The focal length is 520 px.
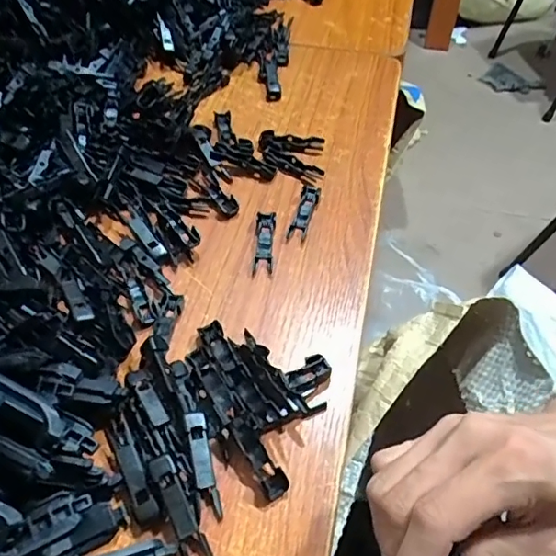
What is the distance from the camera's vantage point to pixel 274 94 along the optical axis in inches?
19.35

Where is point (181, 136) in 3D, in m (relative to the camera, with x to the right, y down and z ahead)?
(-0.078, -0.115, 0.423)

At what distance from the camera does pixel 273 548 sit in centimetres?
25.3

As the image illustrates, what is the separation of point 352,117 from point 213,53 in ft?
0.524

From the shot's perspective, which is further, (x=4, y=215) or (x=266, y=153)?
(x=266, y=153)

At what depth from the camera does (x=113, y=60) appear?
47.4 centimetres

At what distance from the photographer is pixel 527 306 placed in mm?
935

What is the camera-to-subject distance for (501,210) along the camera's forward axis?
1.308 metres

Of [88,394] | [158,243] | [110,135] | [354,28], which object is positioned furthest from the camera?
[354,28]

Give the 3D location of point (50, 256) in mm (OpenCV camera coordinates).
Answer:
(-155, -14, 358)

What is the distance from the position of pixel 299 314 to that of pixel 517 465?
6.89 inches

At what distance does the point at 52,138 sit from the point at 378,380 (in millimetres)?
306

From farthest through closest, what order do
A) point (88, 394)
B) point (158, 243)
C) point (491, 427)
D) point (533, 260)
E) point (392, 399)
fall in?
1. point (533, 260)
2. point (158, 243)
3. point (392, 399)
4. point (88, 394)
5. point (491, 427)

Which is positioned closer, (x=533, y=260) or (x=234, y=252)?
(x=234, y=252)

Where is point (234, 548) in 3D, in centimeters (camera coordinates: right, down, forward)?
(-2.1, 13.1, 25.3)

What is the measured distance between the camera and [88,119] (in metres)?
0.431

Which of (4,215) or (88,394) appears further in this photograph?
(4,215)

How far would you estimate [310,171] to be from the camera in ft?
1.388

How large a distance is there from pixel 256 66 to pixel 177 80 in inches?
3.14

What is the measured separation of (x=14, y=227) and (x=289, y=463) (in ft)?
0.774

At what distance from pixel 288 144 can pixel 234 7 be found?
0.691 feet

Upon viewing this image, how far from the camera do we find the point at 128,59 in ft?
1.610

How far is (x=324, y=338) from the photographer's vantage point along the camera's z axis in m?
0.328
